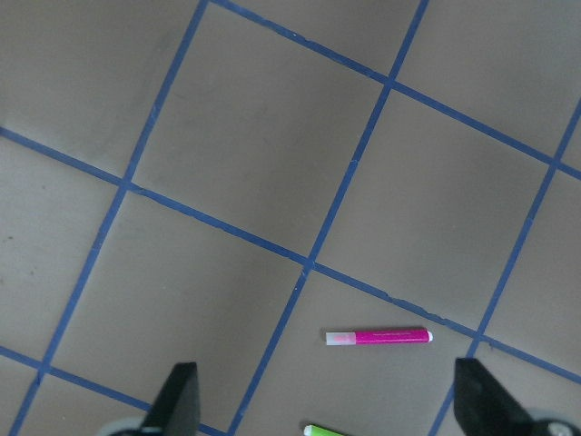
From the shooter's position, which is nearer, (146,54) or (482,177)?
(146,54)

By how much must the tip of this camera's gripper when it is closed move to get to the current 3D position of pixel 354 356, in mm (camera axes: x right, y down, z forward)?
(66, 116, 370)

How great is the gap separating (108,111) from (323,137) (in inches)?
9.93

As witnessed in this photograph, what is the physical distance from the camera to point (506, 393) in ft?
0.392

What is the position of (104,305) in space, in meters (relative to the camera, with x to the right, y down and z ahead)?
(-0.223, 0.104, 0.502)

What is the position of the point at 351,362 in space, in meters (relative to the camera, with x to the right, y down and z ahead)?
(0.075, 0.182, 0.530)

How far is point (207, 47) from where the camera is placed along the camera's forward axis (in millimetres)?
491

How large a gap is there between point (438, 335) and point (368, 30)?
387mm

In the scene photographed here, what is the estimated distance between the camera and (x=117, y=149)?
491 millimetres

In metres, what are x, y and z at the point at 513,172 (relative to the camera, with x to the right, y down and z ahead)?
(0.278, -0.058, 0.530)

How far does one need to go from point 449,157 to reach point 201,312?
0.358m

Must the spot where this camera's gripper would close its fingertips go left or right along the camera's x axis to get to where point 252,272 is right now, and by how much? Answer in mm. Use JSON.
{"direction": "left", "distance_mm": 60}

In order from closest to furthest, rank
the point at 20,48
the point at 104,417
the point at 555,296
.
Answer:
1. the point at 20,48
2. the point at 104,417
3. the point at 555,296

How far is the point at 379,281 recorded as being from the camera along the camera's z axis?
0.526 metres

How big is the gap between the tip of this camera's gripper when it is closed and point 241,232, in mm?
359

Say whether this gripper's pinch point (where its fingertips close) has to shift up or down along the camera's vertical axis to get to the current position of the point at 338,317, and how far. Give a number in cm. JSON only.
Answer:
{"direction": "down", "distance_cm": 6.6}

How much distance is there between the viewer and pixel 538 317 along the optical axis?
545 mm

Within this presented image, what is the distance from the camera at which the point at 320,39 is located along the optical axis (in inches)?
19.71

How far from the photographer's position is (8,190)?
0.485 m

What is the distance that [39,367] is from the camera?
500mm

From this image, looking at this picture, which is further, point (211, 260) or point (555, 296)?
point (555, 296)

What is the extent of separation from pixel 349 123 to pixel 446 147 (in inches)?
4.92

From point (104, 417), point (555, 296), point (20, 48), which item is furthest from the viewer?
point (555, 296)

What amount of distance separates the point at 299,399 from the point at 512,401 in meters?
0.451

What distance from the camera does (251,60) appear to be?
0.496 m

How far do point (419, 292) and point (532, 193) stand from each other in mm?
190
